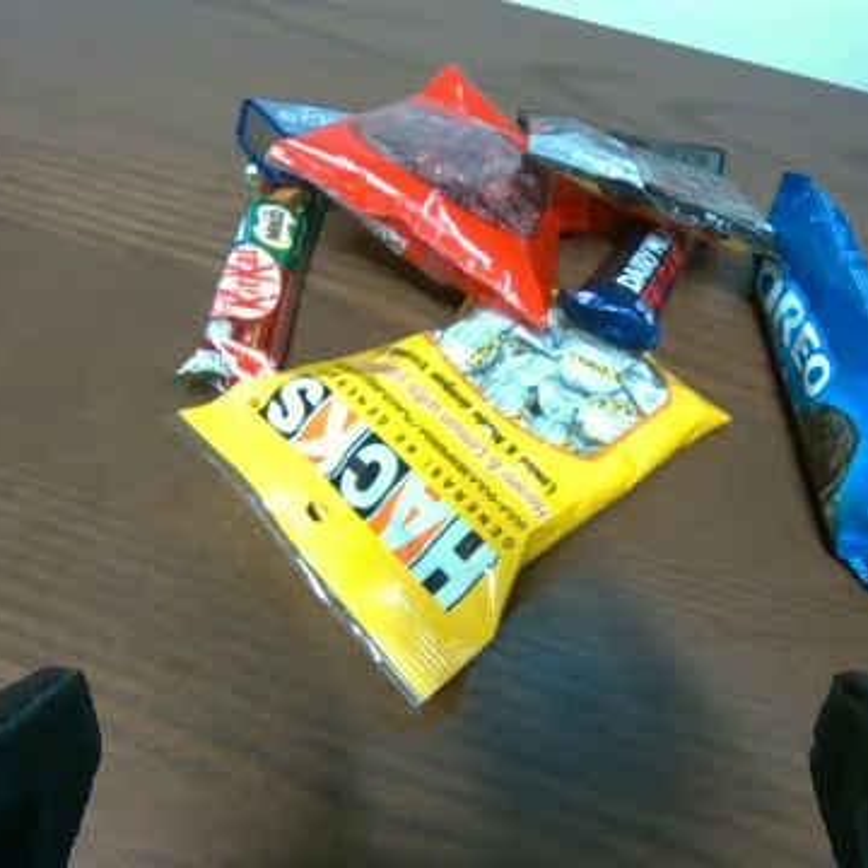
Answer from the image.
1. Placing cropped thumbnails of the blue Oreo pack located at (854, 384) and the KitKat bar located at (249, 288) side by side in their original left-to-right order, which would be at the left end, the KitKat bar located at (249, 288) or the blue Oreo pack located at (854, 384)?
the KitKat bar
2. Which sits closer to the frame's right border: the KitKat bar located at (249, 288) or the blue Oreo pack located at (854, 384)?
the blue Oreo pack
